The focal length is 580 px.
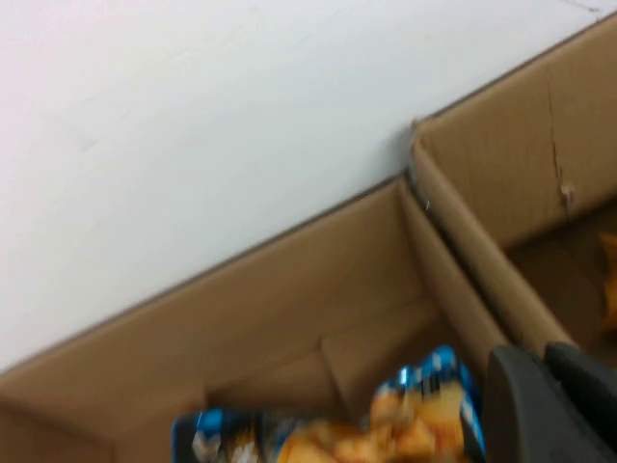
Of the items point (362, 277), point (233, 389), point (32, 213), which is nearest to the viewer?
point (32, 213)

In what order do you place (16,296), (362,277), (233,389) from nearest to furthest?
(16,296) < (362,277) < (233,389)

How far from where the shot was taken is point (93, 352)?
15.11 inches

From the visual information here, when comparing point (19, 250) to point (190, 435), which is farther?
point (190, 435)

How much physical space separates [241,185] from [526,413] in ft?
0.892

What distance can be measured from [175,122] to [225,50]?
46 millimetres

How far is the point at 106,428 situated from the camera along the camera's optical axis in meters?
0.467

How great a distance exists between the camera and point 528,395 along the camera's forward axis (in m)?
0.090

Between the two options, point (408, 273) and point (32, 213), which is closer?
point (32, 213)

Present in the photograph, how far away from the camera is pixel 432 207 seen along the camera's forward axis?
0.340m

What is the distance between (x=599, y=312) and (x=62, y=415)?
1.299 ft

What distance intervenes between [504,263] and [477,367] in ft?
0.428

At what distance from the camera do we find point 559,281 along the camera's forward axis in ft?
1.467

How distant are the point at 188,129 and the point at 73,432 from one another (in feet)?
0.900

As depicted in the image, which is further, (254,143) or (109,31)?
(254,143)

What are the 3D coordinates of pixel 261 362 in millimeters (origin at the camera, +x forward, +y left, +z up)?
(472, 35, -100)

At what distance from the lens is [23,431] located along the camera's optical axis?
38.9 centimetres

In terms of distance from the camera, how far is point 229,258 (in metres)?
0.381

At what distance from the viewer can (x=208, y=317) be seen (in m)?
0.399

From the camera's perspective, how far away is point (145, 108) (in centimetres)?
28.6

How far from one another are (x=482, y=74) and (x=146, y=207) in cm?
20.4

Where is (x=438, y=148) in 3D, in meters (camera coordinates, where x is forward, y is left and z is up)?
(0.347, -0.079, 0.054)

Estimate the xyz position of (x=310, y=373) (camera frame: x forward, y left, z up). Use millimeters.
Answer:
(470, -5, -108)
